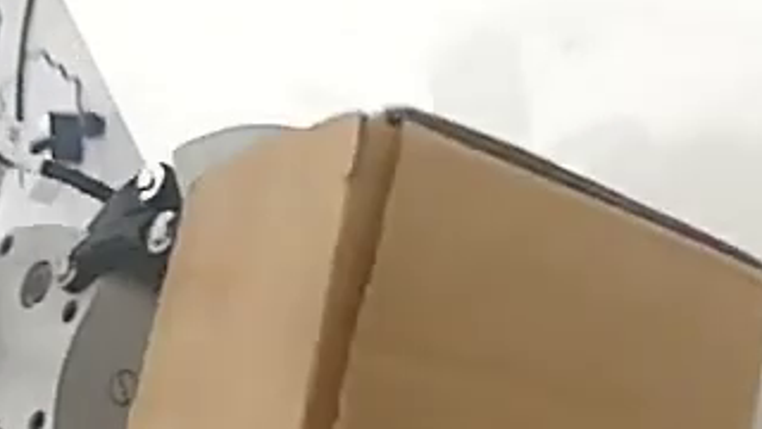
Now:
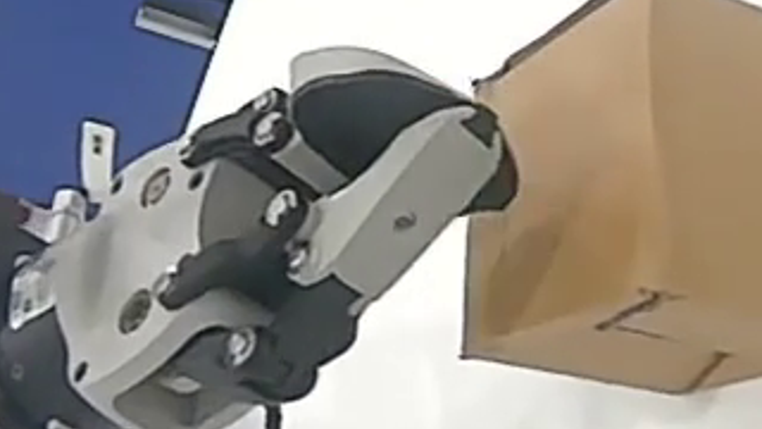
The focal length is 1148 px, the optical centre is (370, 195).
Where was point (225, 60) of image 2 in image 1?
out of view
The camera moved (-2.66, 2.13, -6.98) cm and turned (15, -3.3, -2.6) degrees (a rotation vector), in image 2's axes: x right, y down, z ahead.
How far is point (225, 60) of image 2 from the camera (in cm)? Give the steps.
Same point in image 1: out of view, so can't triangulate
Estimated depth ~ 75.1 cm
